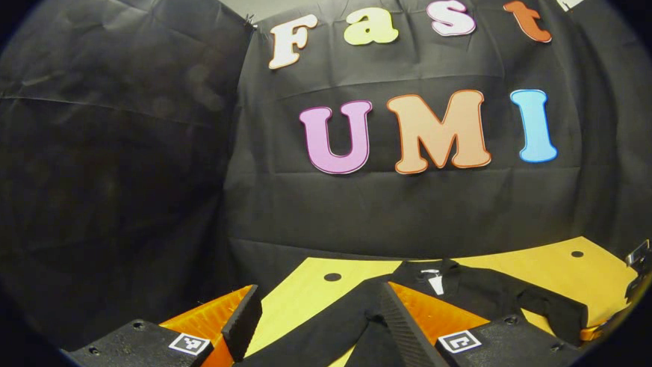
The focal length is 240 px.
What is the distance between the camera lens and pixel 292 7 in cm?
99.4

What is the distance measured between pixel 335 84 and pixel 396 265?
79.0 cm

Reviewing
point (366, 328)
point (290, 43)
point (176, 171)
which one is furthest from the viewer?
point (290, 43)

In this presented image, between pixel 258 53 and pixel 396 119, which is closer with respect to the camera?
pixel 396 119

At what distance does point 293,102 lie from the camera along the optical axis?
0.97 meters

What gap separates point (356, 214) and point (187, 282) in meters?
0.68

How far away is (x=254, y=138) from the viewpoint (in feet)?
3.44

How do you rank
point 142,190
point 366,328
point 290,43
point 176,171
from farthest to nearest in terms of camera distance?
point 290,43, point 176,171, point 142,190, point 366,328

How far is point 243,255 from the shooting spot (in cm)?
100.1

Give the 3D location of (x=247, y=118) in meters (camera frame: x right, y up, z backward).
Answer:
(-0.379, 0.354, -1.058)

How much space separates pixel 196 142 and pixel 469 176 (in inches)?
38.71

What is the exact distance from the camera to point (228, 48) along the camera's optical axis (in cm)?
91.8

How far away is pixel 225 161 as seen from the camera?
98.9 cm

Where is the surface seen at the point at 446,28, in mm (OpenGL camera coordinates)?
(486, 687, -651)

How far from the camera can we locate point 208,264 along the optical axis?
0.81 meters

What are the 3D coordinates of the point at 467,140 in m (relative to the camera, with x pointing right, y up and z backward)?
(0.463, 0.155, -0.663)

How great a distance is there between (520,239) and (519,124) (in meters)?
0.45

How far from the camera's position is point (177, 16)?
0.56 meters

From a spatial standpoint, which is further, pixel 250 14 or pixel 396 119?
pixel 250 14

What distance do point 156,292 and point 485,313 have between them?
861mm

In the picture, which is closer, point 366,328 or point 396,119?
point 366,328

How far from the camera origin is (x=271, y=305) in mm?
494

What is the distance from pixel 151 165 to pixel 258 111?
61.0 centimetres
